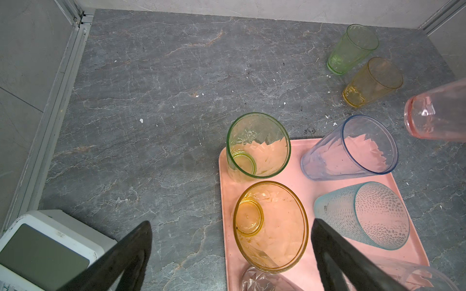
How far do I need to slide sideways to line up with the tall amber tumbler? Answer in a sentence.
Compared with the fingertips, the tall amber tumbler sits off to the side by 31.5 centimetres right.
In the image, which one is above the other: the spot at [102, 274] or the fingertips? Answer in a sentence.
The fingertips appear above the spot at [102, 274] in the image.
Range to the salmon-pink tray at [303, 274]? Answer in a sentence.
The distance between the lens and the salmon-pink tray is 28.4 centimetres.
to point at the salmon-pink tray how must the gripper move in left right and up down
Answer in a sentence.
To point right at the salmon-pink tray, I need to shift 12.5 centimetres right and 24.0 centimetres down.
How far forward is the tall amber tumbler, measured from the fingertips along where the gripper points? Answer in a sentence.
The gripper's remaining advance to be level with the tall amber tumbler is 30.3 centimetres.
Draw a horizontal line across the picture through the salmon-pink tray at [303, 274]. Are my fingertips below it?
No.
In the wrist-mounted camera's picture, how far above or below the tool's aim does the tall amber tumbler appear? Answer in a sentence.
In the end effector frame, the vertical misalignment between the approach axis and the tall amber tumbler is 1.7 centimetres up.
